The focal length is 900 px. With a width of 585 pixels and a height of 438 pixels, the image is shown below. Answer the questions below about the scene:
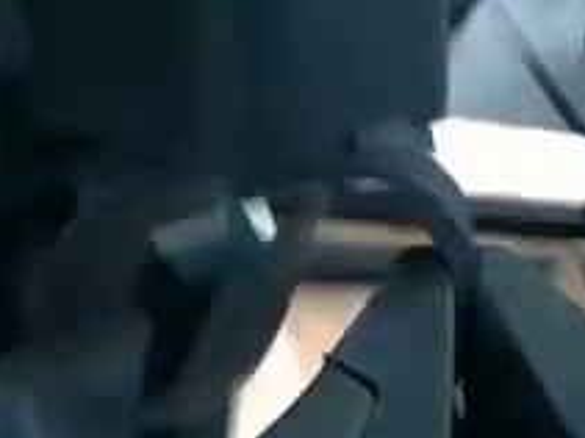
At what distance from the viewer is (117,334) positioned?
15.3 cm

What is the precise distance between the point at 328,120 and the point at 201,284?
0.171 feet

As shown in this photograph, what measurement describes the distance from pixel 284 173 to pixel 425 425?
2.23 inches

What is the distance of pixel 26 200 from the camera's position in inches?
5.51

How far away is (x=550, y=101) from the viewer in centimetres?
236.5

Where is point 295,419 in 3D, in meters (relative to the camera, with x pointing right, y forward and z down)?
(0.000, 0.067, 0.014)

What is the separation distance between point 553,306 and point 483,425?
1.5cm

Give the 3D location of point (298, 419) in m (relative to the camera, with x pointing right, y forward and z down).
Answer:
(0.001, 0.067, 0.014)

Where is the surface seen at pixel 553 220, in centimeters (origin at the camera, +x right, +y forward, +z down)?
(17.6, 59.3, 0.1)

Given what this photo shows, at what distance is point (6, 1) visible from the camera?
0.455ft

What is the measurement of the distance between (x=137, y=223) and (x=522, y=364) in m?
0.088

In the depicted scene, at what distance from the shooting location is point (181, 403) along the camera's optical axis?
16.4 cm

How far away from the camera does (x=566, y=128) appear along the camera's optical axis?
7.446ft

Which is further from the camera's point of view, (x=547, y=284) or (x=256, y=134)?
(x=256, y=134)

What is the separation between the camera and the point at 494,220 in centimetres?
57.6

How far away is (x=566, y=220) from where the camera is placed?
1.955ft

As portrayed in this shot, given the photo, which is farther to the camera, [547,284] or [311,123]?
[311,123]

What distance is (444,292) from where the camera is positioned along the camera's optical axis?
89 millimetres

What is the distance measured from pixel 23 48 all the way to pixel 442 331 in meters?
0.087

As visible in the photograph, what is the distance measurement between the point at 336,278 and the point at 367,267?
0.018 metres

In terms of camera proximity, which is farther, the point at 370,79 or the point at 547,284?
the point at 370,79
